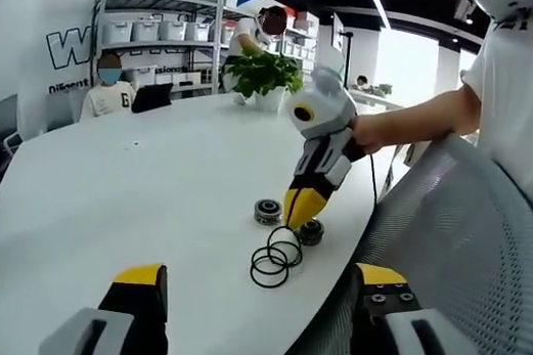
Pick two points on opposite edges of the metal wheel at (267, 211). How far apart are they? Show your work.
Actual size: about 4.0 cm
Edges: (267, 198), (267, 225)
Apparent size = 225 - 198 = 27 px
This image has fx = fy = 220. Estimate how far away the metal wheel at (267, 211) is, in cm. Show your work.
Depth = focal length * actual size / apparent size = 220 * 4.0 / 27 = 32.6 cm
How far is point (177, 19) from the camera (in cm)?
229.0
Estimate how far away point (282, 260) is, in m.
0.244
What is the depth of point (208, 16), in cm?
260.3
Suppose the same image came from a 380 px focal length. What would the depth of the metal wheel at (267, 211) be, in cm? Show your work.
Depth = focal length * actual size / apparent size = 380 * 4.0 / 27 = 56.3 cm
